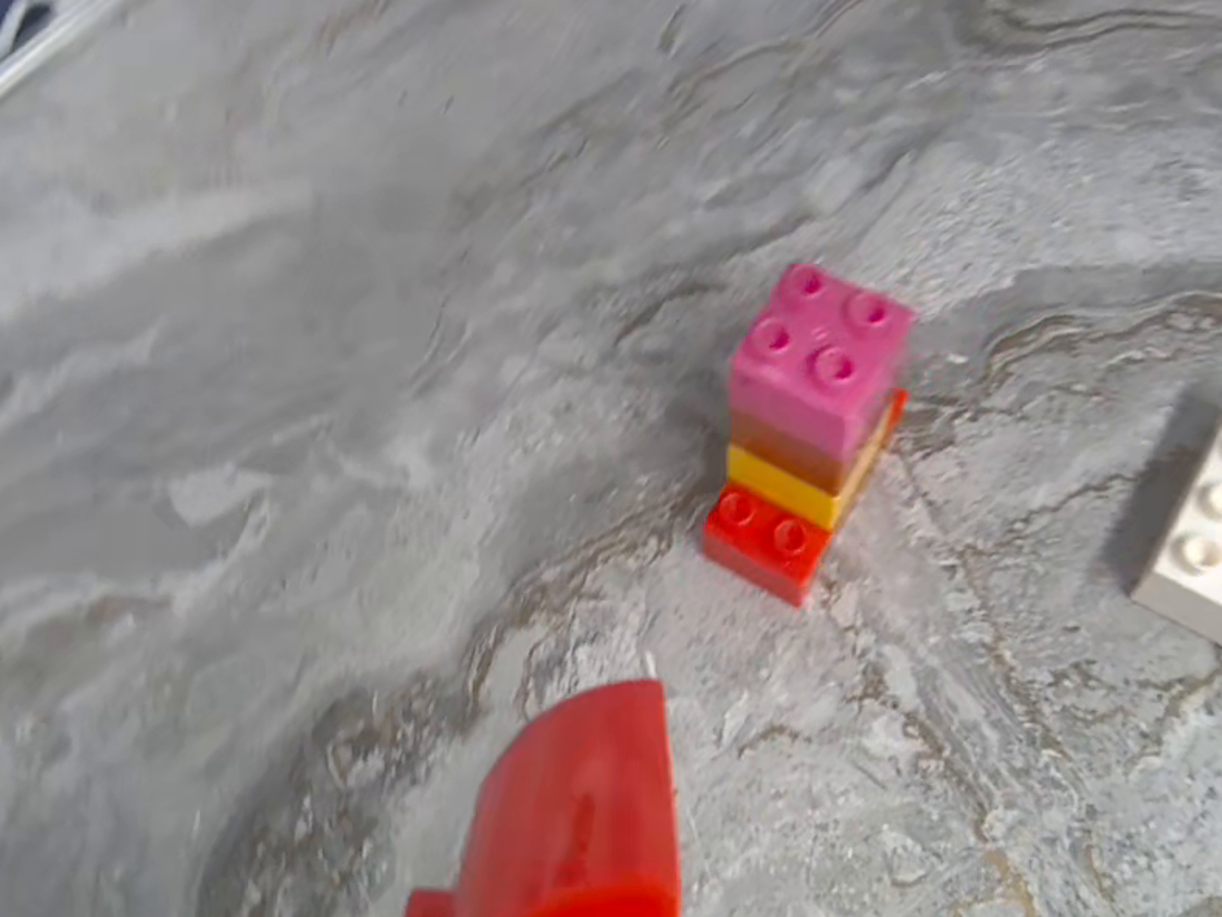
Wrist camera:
**Does a 3 inches opening suffice to grasp the pink brick located at <819, 351> across its width? (yes/no)**
yes

**Estimate the distance from the camera to the pink brick located at <819, 351>. In inches, please.**
9.3 inches

